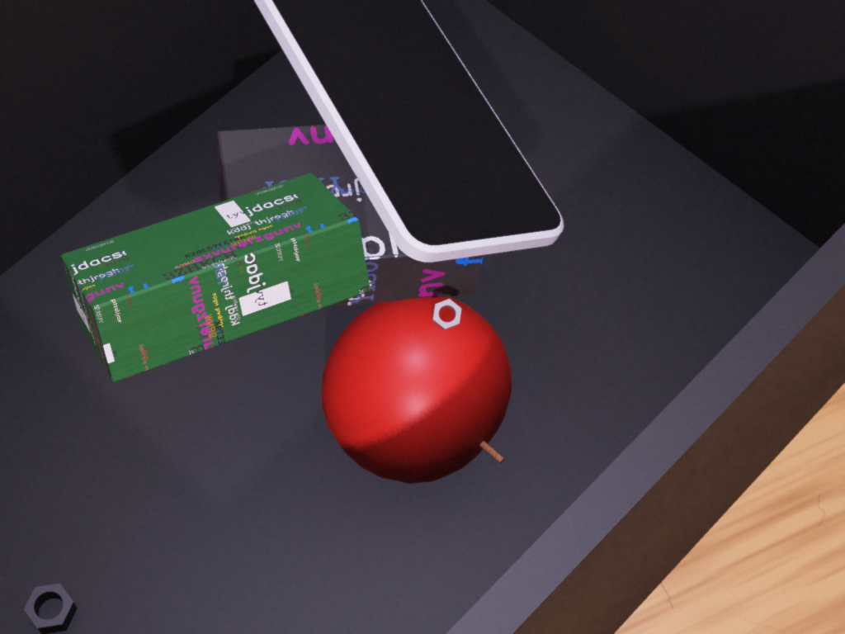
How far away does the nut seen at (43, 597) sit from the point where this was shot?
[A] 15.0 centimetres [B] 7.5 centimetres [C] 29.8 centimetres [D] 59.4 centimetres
[D]

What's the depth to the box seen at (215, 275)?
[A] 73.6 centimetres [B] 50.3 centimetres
[B]

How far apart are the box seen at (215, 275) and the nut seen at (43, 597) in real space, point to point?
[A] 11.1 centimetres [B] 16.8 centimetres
[B]

